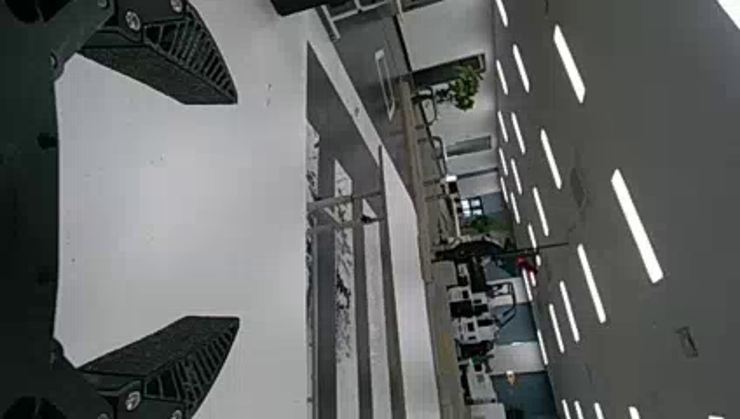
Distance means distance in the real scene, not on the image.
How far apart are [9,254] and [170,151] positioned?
331 millimetres

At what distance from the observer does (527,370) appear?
1158.5 centimetres

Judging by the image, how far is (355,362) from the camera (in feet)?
9.223

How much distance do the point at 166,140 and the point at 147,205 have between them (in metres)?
0.078

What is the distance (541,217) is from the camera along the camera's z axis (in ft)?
29.870

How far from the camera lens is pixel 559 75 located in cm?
587.7

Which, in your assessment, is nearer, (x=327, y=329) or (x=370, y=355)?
(x=327, y=329)

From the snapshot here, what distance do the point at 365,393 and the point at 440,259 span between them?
4.568 metres

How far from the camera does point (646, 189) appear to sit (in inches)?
145.94

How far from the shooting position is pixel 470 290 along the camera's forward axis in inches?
375.24

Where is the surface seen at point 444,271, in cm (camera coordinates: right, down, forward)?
(127.5, 118.9, 708.6)

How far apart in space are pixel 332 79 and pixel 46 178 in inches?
147.44

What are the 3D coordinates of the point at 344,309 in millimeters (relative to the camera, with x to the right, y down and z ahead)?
(-231, 756, 2806)

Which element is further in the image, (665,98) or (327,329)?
(665,98)

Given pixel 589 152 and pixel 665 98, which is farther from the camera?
pixel 589 152

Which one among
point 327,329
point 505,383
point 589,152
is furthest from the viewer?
point 505,383

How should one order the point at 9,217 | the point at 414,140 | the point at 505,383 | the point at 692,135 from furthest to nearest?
the point at 505,383 > the point at 414,140 > the point at 692,135 > the point at 9,217

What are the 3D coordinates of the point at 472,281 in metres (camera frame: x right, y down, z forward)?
(2.519, 1.942, 9.924)

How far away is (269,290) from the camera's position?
0.521m

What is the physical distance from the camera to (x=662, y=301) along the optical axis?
3.798 m

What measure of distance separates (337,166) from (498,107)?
864.6 cm

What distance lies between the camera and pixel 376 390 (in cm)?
314.6

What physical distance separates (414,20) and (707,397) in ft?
29.950
